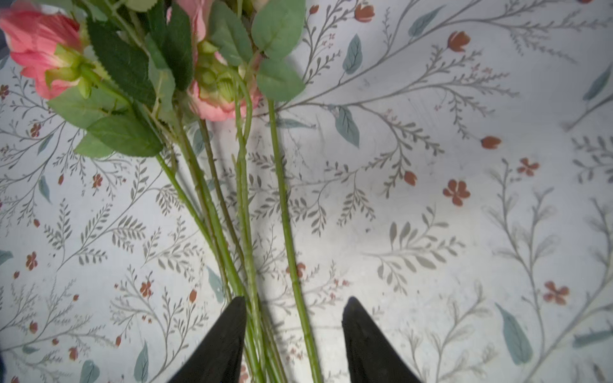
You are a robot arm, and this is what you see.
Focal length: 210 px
<question>what is distance of pixel (288, 219) to the camera</question>
<answer>0.171 m</answer>
<question>What's the distance to pixel (469, 316) from the camera position?</question>
<answer>0.142 m</answer>
<question>Range to pixel (320, 90)?</question>
<answer>0.178 m</answer>
<question>what is distance of pixel (291, 282) to the camera</question>
<answer>0.167 m</answer>
<question>Say which is more distant from the camera: pixel (205, 281) or pixel (190, 49).</question>
<answer>pixel (205, 281)</answer>
<question>i need the depth for pixel (382, 255)</question>
<answer>0.156 m</answer>
<question>What distance is there between pixel (205, 281) and pixel (190, 49)?</question>
<answer>0.164 m</answer>
<question>Can you measure pixel (288, 219) to pixel (469, 316)?</question>
<answer>0.137 m</answer>
